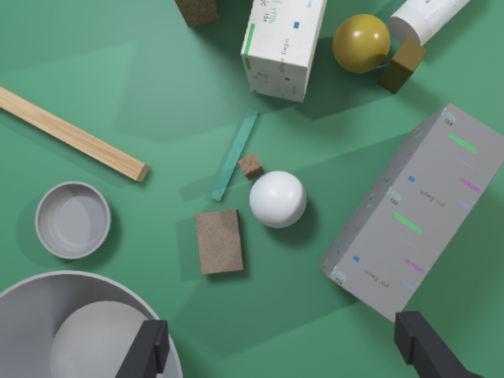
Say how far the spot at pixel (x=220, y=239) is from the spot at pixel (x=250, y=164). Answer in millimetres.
Around 88 millimeters.
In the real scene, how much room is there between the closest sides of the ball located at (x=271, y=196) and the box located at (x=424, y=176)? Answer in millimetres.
Around 43 millimeters.
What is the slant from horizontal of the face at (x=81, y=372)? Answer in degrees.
Around 0 degrees.
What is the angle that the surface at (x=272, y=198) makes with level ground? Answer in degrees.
Around 10 degrees.
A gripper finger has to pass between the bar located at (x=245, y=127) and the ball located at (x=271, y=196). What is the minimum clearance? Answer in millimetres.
Around 33 millimeters.
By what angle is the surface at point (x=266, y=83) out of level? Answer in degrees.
Around 90 degrees.
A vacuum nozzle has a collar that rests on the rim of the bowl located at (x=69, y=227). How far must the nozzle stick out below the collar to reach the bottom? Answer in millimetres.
Around 19 millimeters.
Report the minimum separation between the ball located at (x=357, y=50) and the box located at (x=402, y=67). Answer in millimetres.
Around 6 millimeters.
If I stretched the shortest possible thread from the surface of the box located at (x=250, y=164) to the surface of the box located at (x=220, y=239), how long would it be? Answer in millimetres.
Around 33 millimeters.
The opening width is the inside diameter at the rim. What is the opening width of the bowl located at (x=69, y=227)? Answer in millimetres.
Around 76 millimeters.
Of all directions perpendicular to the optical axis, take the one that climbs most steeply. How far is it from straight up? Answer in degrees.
Around 84 degrees.
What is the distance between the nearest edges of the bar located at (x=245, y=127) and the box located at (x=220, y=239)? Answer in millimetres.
Around 11 millimeters.
